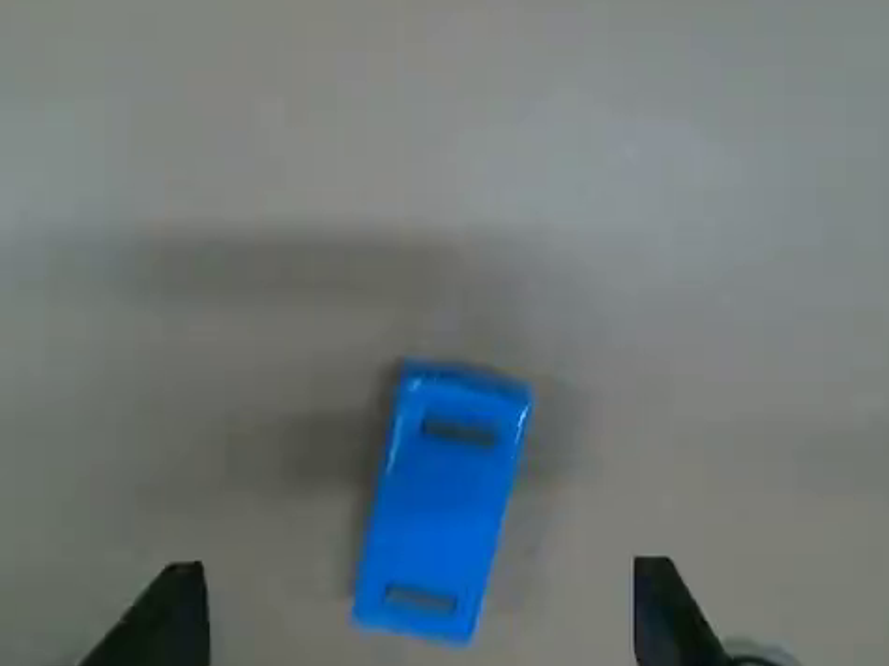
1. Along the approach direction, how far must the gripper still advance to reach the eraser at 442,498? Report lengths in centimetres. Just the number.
13.0
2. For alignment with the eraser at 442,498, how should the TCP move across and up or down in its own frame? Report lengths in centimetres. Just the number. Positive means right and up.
(-0.2, -3.6)
